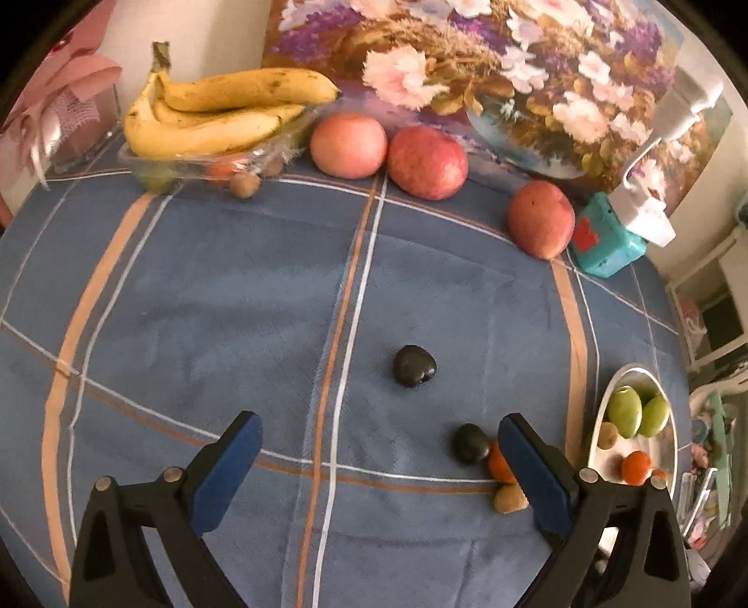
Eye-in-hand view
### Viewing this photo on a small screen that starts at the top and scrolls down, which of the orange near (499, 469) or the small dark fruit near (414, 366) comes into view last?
the orange

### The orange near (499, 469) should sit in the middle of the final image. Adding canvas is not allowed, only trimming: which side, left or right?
left

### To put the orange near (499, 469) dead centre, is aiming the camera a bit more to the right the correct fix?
yes

